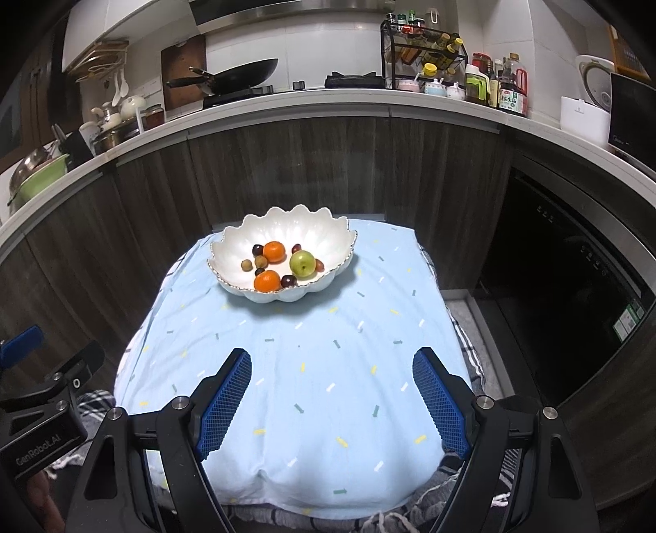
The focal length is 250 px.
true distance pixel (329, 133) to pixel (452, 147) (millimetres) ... 359
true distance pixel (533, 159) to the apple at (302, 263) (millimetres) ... 675
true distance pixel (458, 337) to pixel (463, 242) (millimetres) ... 595
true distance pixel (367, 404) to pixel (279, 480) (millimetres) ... 143
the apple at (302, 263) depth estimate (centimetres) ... 44
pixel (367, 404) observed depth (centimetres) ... 28
